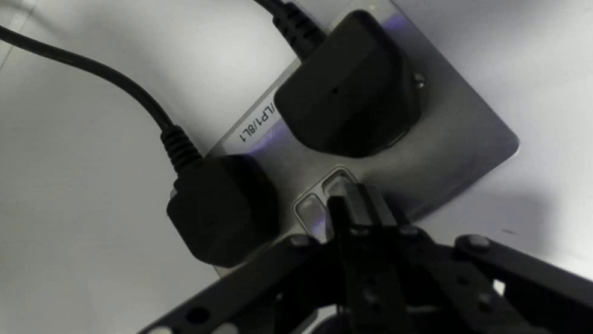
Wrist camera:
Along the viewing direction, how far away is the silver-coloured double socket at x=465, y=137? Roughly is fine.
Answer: 16 centimetres.
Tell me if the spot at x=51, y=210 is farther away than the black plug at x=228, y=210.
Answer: Yes.
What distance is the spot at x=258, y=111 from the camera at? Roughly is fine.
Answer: 19 centimetres.
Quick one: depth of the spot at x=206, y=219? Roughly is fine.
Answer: 18 centimetres.
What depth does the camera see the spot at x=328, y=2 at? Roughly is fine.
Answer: 17 centimetres.
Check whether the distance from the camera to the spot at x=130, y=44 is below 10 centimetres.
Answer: No.
